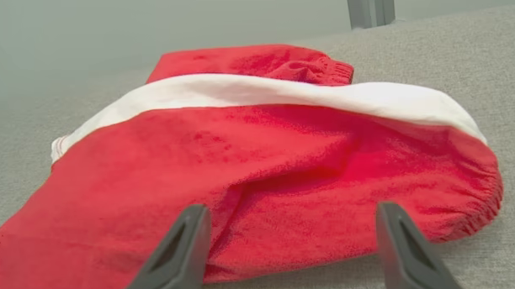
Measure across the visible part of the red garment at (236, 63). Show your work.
Physical size ≈ 14.2 cm
Edges: (158, 63), (351, 65)
Size in the image = √((351 - 158)² + (65 - 63)²) = 193 px
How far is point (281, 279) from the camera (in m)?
0.212
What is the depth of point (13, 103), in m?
0.516
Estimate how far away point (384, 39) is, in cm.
39.1
